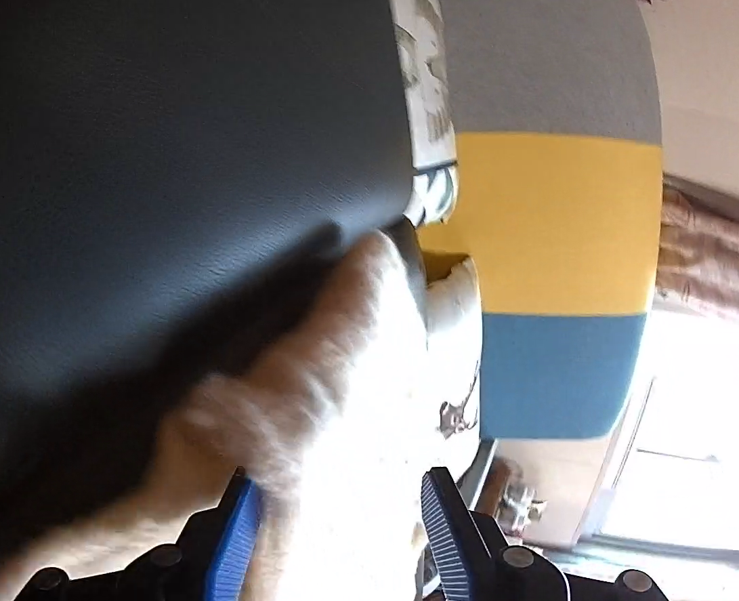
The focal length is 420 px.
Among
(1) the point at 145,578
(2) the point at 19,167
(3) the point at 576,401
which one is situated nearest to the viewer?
(1) the point at 145,578

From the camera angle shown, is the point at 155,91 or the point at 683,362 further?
the point at 683,362

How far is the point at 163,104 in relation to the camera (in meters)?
0.122

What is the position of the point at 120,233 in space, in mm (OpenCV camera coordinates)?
(-77, -24, 114)

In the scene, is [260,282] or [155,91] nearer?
[155,91]

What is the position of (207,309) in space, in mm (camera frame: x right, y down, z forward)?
(-62, 3, 151)

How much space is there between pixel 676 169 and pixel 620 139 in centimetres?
32.1

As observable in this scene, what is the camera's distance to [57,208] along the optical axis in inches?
3.63

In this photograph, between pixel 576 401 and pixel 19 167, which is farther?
pixel 576 401

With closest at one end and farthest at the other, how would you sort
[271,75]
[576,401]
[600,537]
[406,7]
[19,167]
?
[19,167], [271,75], [406,7], [576,401], [600,537]

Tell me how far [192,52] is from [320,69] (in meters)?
0.093

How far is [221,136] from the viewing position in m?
0.149

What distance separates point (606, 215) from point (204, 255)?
83.2 cm

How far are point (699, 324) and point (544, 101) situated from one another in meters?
0.876

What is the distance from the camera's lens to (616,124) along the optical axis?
2.221ft

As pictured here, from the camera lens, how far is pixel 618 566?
1295 millimetres

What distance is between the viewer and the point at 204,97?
0.139 m

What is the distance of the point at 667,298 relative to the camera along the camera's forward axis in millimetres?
890

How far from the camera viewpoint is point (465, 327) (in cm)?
78.4

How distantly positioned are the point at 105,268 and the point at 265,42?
0.423 ft

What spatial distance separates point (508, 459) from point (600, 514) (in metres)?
0.557

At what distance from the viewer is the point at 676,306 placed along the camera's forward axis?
0.912 meters

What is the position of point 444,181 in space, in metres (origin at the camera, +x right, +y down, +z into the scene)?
(0.123, -0.196, 0.657)
